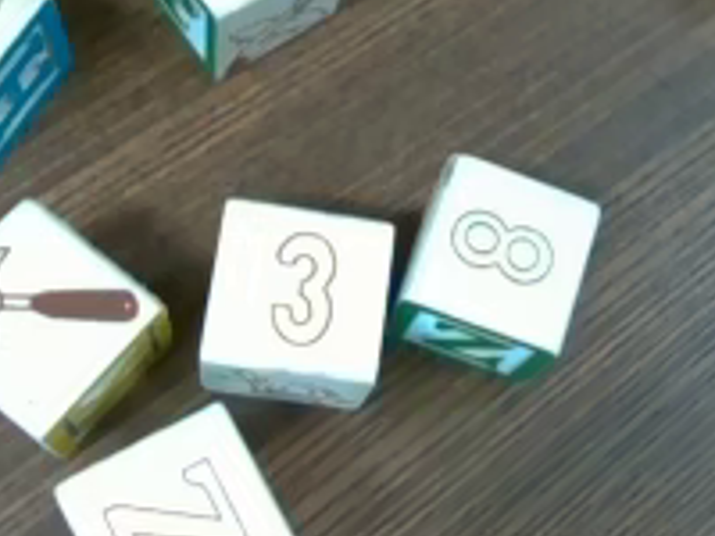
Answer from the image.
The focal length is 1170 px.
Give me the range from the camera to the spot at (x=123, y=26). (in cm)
24.8 cm.
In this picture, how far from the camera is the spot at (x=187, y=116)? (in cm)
24.4 cm.
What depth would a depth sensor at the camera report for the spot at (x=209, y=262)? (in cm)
23.6 cm.
